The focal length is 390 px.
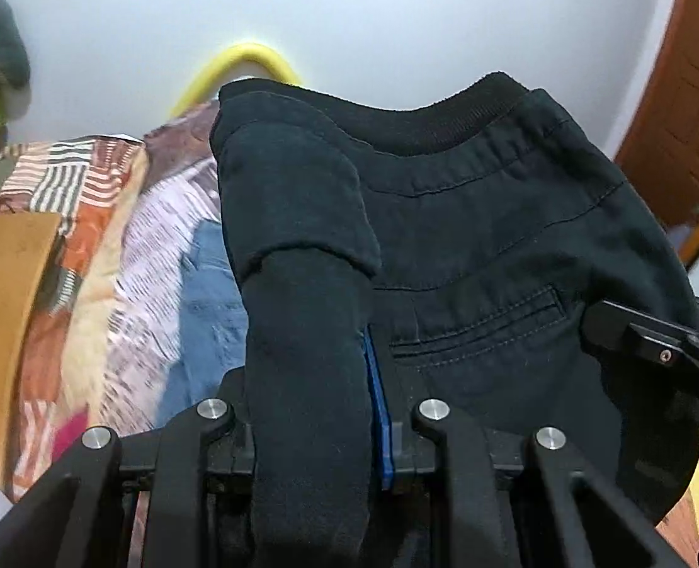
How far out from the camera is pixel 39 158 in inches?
23.89

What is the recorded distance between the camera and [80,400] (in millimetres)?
286

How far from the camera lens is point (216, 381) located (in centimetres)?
35.8

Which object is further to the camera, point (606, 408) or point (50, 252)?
point (50, 252)

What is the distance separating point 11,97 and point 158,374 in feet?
4.626

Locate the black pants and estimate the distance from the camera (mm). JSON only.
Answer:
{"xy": [480, 235], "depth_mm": 166}

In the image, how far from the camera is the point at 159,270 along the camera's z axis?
0.440 metres

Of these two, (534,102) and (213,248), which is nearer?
(534,102)

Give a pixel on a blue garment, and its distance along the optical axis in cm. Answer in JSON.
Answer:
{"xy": [210, 310], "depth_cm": 40.1}

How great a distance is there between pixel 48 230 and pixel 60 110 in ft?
3.197

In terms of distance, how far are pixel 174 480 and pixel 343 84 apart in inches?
58.04

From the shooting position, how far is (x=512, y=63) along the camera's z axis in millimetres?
1381

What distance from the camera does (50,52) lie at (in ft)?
2.790

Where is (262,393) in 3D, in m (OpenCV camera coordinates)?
(-0.020, 0.026, 0.087)

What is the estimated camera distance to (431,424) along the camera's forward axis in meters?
0.079

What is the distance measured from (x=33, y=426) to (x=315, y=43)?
1.346 metres

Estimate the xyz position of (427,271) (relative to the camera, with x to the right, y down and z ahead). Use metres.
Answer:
(0.032, -0.005, 0.156)

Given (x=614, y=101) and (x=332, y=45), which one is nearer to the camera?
(x=332, y=45)

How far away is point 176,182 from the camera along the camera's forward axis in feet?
1.698
